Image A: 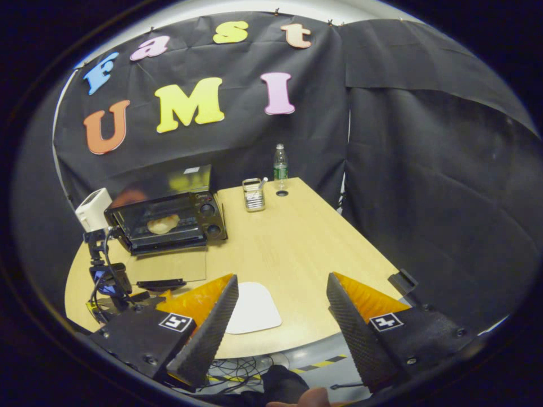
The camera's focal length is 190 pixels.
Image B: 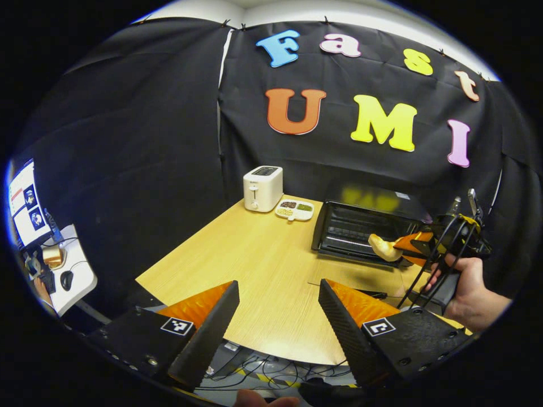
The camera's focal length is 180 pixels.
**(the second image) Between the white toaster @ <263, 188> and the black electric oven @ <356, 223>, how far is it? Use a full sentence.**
The distance of the black electric oven @ <356, 223> from the white toaster @ <263, 188> is about 34.6 cm.

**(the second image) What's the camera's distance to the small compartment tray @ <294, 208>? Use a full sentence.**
The distance between the lens and the small compartment tray @ <294, 208> is 69.1 cm.

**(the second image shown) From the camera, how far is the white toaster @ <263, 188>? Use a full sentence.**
The range from the camera to the white toaster @ <263, 188> is 64.1 cm.

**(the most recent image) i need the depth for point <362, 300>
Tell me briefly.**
The camera sees point <362, 300> at a depth of 9.5 cm.

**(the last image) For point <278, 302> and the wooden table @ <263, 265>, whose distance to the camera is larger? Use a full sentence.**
Between point <278, 302> and the wooden table @ <263, 265>, the greater distance from the camera belongs to the wooden table @ <263, 265>.

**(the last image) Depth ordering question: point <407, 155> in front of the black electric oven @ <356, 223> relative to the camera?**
No

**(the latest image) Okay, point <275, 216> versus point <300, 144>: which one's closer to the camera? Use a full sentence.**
Comparing how far point <275, 216> and point <300, 144> are from the camera, the nearer is point <275, 216>.

